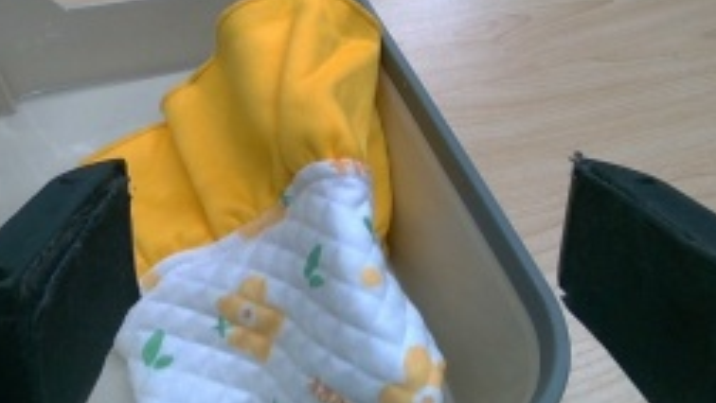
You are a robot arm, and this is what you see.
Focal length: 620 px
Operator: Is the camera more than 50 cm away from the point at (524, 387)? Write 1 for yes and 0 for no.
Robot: 0
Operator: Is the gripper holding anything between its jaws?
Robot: No, the jaws are open and empty.
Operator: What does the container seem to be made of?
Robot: It seems to be made of plastic.
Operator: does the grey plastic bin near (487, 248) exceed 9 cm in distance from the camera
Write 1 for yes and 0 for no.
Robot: 1
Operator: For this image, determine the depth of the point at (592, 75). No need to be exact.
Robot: It's roughly 40 cm from the lens.
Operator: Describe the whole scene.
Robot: A pale bin with a grey rim sits on a light wood-grain surface. Inside it are plain yellow-orange fabric and white quilted fabric printed with flowers and green leaves. Two dark gripper jaws show at the left and right edges of the view.
